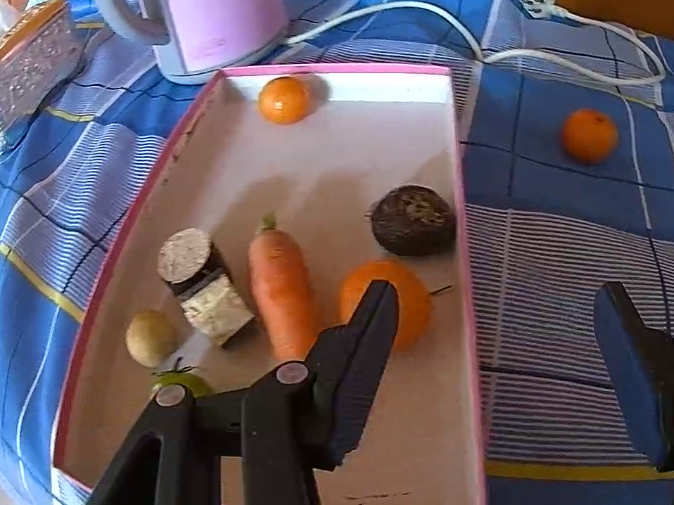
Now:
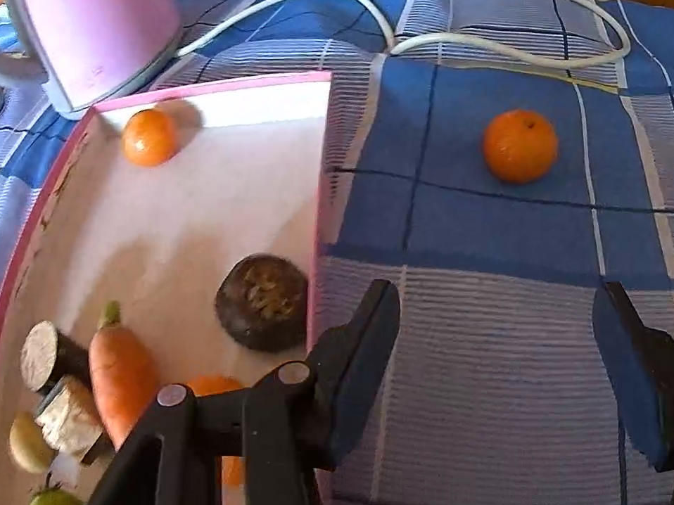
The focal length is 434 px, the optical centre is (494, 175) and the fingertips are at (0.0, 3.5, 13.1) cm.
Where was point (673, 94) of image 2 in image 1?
out of view
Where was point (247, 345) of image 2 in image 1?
[399, 248]
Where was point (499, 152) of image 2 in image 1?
[575, 138]
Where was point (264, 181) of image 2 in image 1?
[399, 140]
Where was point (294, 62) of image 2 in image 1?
[407, 58]
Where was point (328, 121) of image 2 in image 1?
[455, 101]
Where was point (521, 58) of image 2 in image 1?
[583, 72]
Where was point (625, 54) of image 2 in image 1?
[660, 79]
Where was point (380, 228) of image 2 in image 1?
[490, 183]
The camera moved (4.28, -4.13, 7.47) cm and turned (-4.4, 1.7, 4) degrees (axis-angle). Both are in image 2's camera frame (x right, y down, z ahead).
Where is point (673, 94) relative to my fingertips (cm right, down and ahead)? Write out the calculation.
In image 1: out of view, so can't triangulate
Estimated depth ≈ 30.1 cm
Right of the camera ≈ 13.4 cm
Down from the camera ≈ -6.1 cm
Offset = (right, down, depth) - fingertips = (13.4, -6.1, 30.1) - (0.0, 3.5, 13.1) = (13.4, -9.6, 17.0) cm
If I closed now, would that point be between the fingertips? no
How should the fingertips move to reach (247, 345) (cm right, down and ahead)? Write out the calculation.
In image 1: (399, 248)
Lens distortion: too large to triangulate
Estimated depth ≈ 13.8 cm
Right of the camera ≈ -9.6 cm
Down from the camera ≈ 6.6 cm
Offset = (right, down, depth) - fingertips = (-9.6, 6.6, 13.8) - (0.0, 3.5, 13.1) = (-9.6, 3.1, 0.7) cm
If I closed now, would that point be between the fingertips? no
